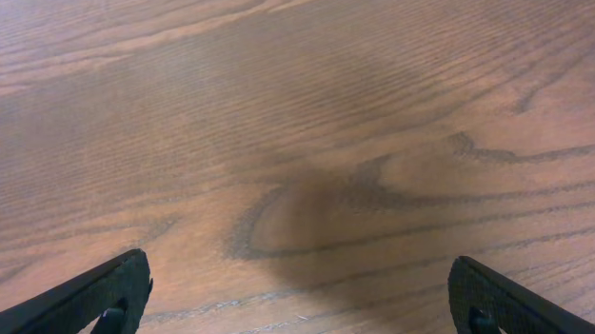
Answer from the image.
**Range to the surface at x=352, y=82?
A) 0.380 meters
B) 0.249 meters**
B) 0.249 meters

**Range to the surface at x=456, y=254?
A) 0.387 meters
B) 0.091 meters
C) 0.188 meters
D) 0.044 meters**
C) 0.188 meters

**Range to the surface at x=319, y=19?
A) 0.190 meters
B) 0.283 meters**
B) 0.283 meters

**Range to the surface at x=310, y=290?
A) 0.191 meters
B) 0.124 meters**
A) 0.191 meters

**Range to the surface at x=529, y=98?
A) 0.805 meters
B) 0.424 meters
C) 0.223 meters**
C) 0.223 meters

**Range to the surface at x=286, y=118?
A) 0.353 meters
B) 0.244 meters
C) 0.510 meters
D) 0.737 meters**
B) 0.244 meters

